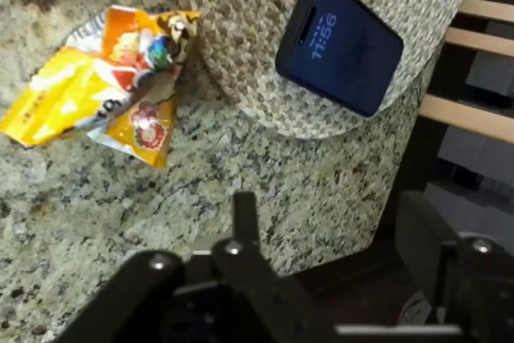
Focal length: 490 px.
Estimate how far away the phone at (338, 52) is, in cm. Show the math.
True span ≈ 7.3 cm
Opposite edges: (318, 95), (362, 2)
Apparent span = √((362 − 318)² + (95 − 2)²) = 103 px
Distance from the camera = focal length × true span ÷ apparent span = 490 × 7.3 ÷ 103 = 34.7 cm
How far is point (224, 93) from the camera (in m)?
0.313
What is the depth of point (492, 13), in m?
0.676
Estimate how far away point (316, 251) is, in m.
0.481
